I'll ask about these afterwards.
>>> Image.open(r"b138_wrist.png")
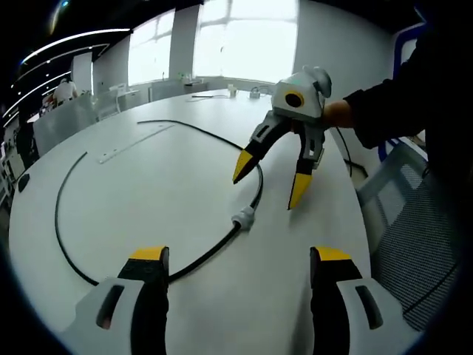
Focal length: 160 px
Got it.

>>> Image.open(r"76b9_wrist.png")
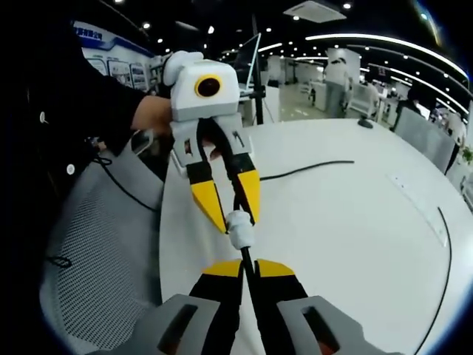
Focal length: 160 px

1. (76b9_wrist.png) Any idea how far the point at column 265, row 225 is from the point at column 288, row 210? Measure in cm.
5.2 cm
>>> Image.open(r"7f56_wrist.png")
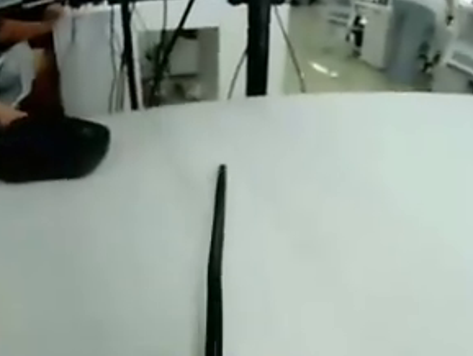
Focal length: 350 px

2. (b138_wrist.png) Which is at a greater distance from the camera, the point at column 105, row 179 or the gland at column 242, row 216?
It would be the point at column 105, row 179.
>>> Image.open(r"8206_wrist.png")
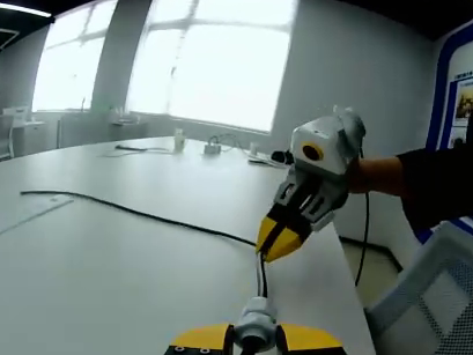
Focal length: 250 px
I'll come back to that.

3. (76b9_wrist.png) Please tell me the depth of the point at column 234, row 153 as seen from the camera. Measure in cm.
Estimated at 15.8 cm.
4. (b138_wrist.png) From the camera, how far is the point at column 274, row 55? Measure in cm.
About 176.3 cm from the camera.
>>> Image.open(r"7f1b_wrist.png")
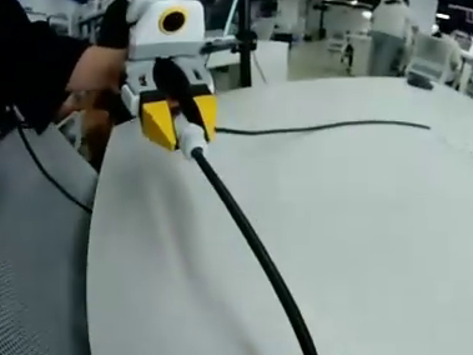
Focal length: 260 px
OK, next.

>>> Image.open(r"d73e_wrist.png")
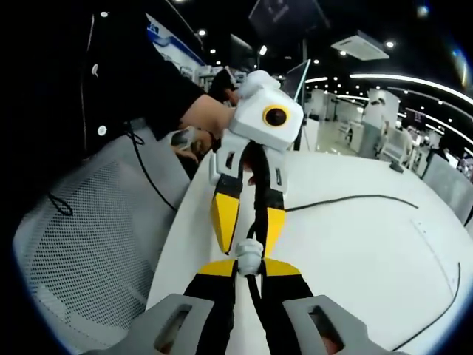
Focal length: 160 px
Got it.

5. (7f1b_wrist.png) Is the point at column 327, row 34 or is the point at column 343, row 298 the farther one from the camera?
The point at column 327, row 34 is further away.
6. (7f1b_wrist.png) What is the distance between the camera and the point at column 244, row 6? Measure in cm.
68.7 cm or so.
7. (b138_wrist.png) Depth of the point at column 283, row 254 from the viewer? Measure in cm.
Looks like 16.9 cm.
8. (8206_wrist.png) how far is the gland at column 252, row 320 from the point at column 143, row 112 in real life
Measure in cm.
~294.6 cm
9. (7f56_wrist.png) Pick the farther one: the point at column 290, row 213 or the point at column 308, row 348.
the point at column 290, row 213
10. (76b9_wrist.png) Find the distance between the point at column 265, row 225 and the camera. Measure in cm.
That's 25.0 cm.
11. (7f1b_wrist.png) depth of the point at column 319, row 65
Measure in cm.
The depth is 419.7 cm.
